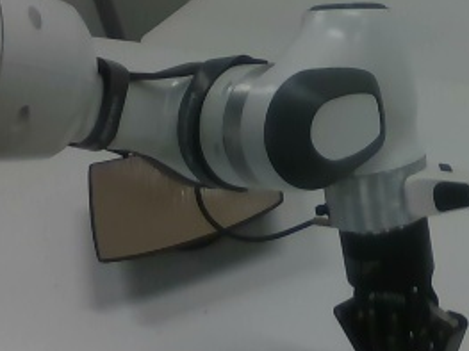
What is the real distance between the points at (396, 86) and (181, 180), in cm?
18.6
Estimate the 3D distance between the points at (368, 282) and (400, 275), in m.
0.027
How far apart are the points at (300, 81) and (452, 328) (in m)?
0.246
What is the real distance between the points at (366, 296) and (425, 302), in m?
0.062
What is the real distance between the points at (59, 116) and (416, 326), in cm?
38.3
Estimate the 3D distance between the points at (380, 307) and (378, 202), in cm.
11.0
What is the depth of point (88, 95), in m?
0.634
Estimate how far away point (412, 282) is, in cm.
87.3
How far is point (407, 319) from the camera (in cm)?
89.0
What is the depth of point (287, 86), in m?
0.763
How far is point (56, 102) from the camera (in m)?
0.607
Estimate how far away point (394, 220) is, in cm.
85.2
